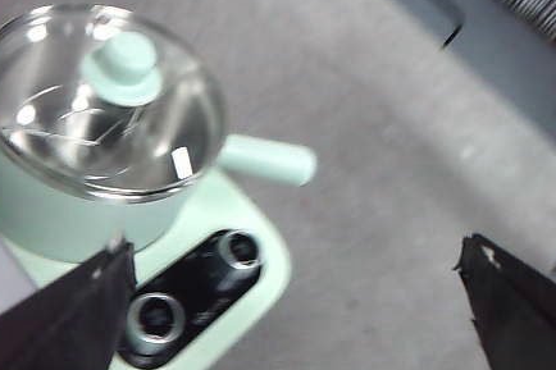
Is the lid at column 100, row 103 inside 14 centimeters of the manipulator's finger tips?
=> No.
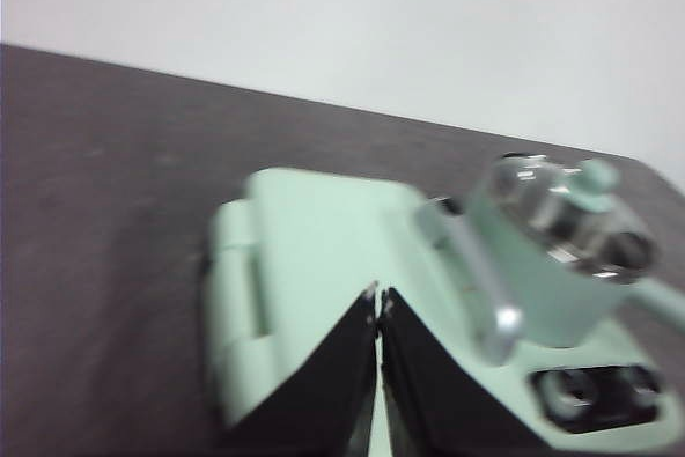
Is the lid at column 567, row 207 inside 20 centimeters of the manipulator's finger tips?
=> No.
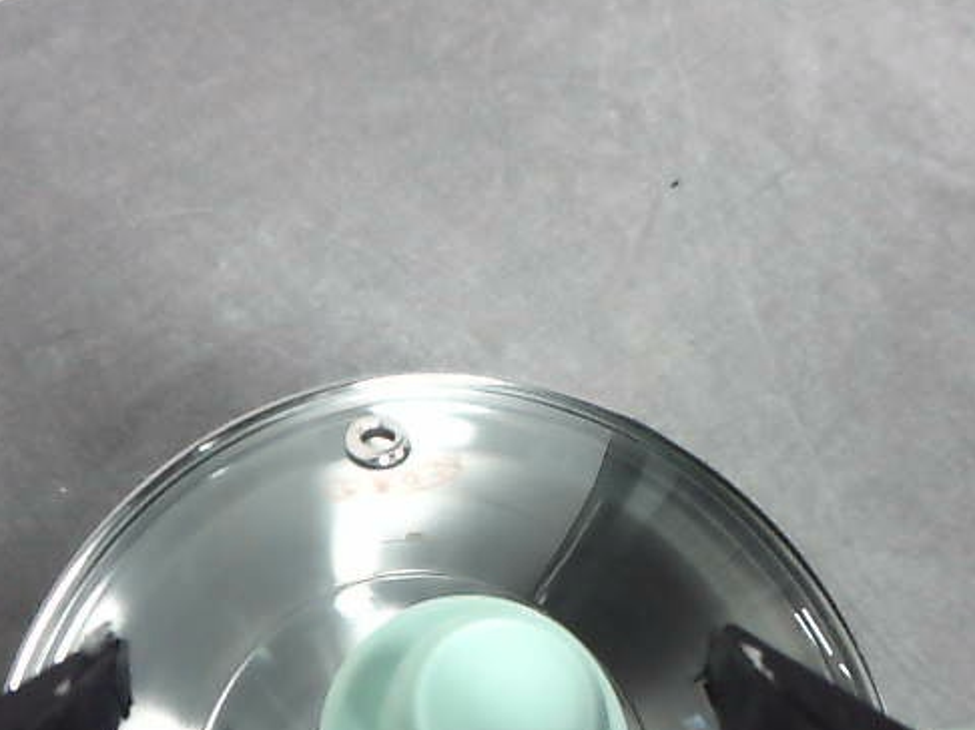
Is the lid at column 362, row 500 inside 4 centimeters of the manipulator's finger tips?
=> No.
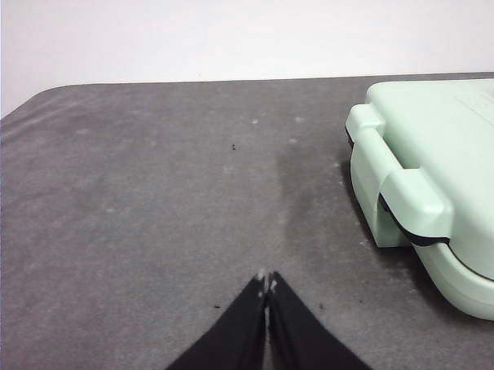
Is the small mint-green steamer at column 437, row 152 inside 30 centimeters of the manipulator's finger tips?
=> Yes.
